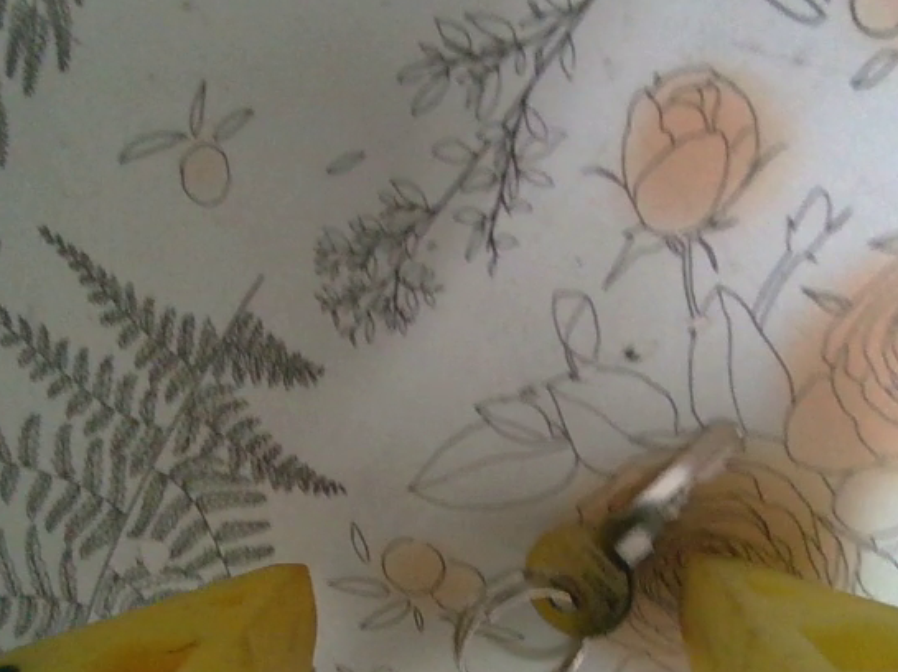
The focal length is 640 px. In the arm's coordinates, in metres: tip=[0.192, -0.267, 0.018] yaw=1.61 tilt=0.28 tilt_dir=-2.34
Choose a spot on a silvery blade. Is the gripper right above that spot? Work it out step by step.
Silvery blade: at (669, 488)
Where the gripper would land: (504, 570)
Error right in the picture ≈ 0.025 m
Error up in the picture ≈ 0.016 m
Picture right, in the arm's axes = (cos(yaw), sin(yaw)) = (cos(1.61), sin(1.61)) = (-0.039, 0.999)
Picture up, in the arm's axes = (-sin(yaw), cos(yaw)) = (-0.999, -0.039)
Move = error right · picture right + error up · picture up = 0.025 · (-0.039, 0.999) + 0.016 · (-0.999, -0.039) = (-0.017, 0.024) m
Goal = tip + move = (0.192, -0.267) + (-0.017, 0.024) = (0.175, -0.243) m
Distance to move = √((-0.017)² + 0.024²) = 0.029 m
Lined up (within 0.02 m)? 0.029 ≥ 0.02, so no
